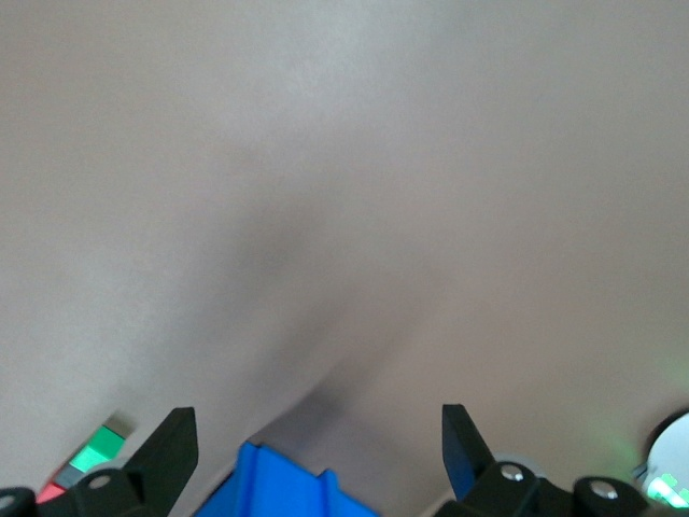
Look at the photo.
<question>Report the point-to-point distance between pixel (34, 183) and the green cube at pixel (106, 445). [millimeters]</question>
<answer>Approx. 317 mm.</answer>
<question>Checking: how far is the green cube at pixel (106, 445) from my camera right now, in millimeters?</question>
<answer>Approx. 505 mm.</answer>
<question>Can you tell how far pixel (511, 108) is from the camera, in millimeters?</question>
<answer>Approx. 445 mm.</answer>
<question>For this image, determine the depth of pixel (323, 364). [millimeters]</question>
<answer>Approx. 524 mm.</answer>
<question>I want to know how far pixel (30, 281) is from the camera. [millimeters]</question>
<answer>Approx. 449 mm.</answer>
